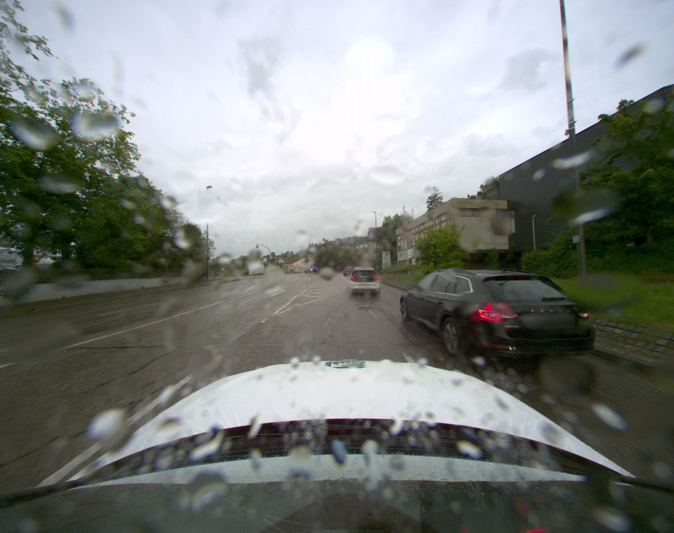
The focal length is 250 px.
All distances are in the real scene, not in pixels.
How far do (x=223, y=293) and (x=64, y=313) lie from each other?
22.3 feet

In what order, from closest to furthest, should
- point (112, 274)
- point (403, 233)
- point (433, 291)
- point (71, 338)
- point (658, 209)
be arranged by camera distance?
point (433, 291)
point (71, 338)
point (658, 209)
point (112, 274)
point (403, 233)

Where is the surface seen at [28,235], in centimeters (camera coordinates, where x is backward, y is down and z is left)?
(-1259, -144, 1563)

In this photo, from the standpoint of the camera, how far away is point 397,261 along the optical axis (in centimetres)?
4347

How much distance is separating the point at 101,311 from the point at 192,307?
3428mm

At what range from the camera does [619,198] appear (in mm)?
10418

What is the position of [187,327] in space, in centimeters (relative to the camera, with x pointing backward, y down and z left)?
(-668, 163, 408)

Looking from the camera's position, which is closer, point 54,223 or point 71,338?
point 71,338

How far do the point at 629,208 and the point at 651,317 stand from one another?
10925 mm

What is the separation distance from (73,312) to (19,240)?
21.0 feet

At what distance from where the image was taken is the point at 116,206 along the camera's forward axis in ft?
52.7

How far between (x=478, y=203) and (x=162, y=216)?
1155 inches

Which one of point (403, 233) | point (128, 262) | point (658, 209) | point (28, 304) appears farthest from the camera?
point (403, 233)

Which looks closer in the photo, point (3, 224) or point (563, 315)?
point (563, 315)

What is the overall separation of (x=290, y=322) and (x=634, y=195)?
14258 mm

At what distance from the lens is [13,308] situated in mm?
10668

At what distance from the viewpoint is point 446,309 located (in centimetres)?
450

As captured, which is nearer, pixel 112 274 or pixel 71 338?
pixel 71 338

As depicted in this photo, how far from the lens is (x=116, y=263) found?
18.8 m

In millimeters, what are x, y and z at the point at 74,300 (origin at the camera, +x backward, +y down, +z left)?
(-13133, 1811, 13933)

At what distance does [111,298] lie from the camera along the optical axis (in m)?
13.4

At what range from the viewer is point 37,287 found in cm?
1216

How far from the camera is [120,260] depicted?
1961 centimetres
